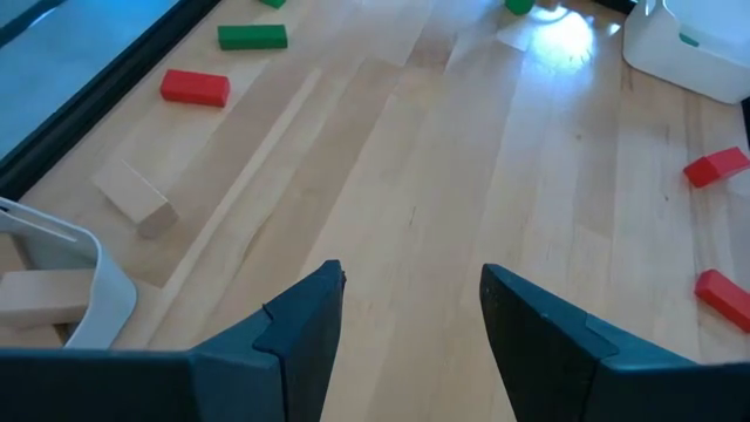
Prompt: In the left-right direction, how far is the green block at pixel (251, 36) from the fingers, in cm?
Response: Left 15.7 centimetres

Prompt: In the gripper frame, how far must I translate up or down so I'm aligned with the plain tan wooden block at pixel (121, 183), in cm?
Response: Down 2.5 centimetres

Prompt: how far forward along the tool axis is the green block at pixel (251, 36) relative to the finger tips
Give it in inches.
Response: 14.9 inches

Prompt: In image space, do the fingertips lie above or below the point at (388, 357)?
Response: Above

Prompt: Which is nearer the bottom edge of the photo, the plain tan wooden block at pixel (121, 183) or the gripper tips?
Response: The gripper tips

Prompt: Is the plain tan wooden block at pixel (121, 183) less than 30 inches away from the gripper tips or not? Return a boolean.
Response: True

